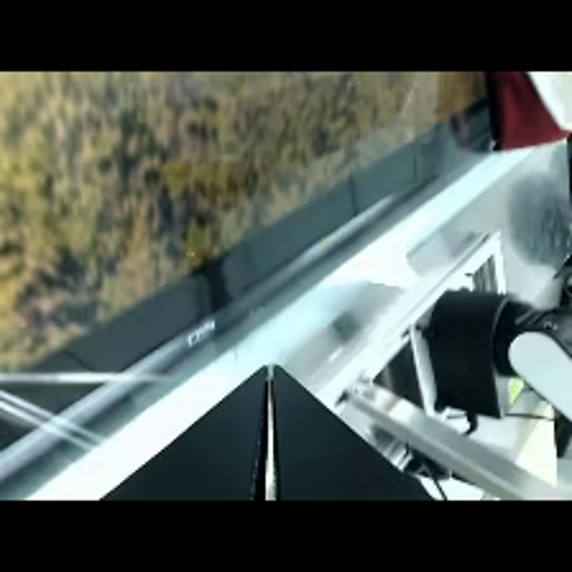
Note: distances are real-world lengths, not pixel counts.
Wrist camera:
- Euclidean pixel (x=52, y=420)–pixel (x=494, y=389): 459 mm
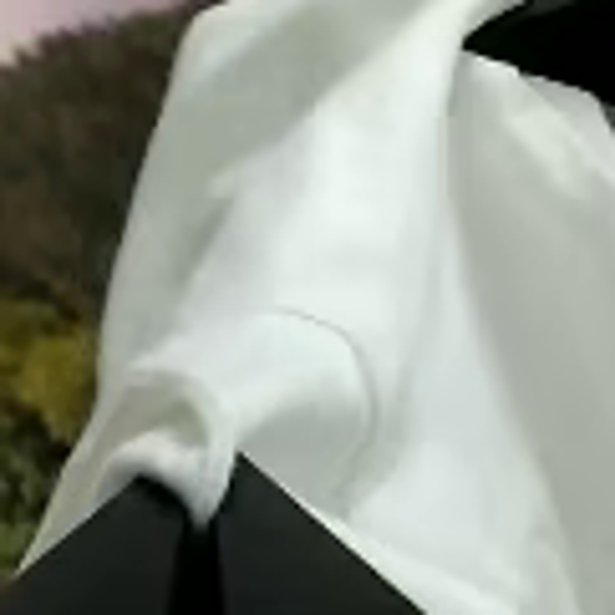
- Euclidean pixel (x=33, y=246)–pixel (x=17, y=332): 72 mm
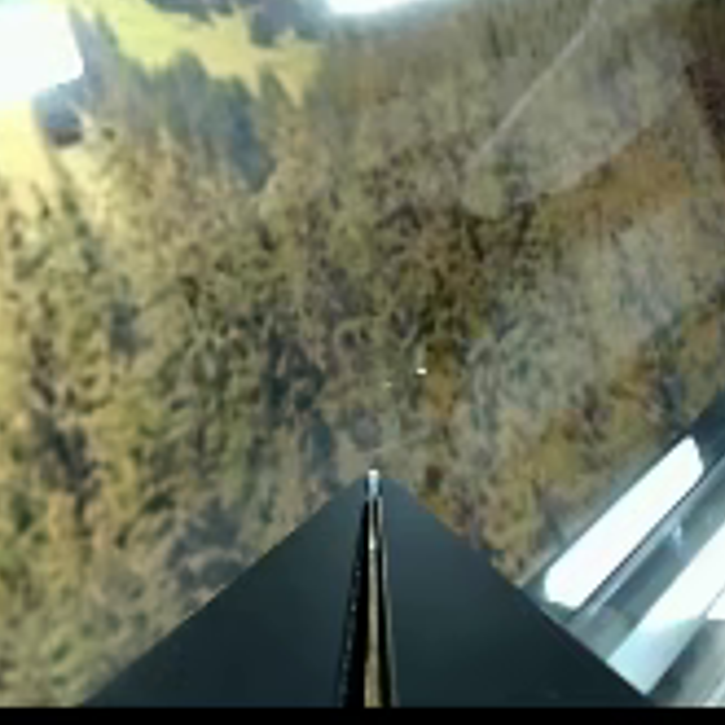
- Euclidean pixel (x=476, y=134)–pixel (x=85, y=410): 276 mm
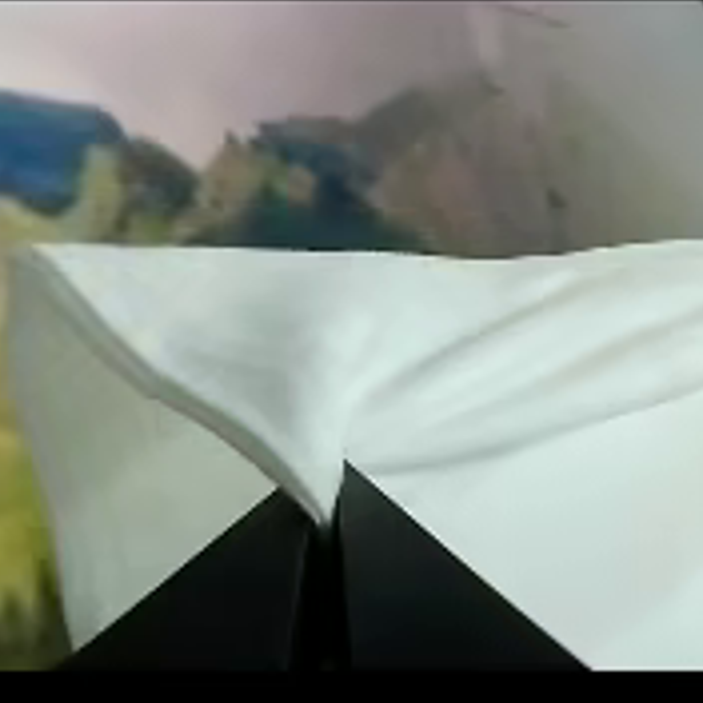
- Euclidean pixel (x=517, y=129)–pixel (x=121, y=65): 239 mm
